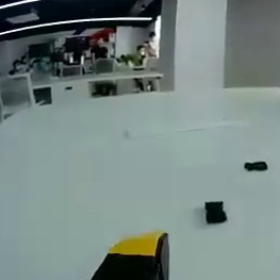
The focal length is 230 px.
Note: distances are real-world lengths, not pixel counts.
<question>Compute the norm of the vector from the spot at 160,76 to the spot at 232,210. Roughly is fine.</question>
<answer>About 226 cm</answer>
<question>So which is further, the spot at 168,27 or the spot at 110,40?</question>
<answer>The spot at 110,40</answer>
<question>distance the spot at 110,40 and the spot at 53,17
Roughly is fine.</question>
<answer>About 167 cm</answer>
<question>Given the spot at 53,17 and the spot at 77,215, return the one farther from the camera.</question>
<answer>The spot at 53,17</answer>
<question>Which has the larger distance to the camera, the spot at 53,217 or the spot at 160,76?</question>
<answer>The spot at 160,76</answer>
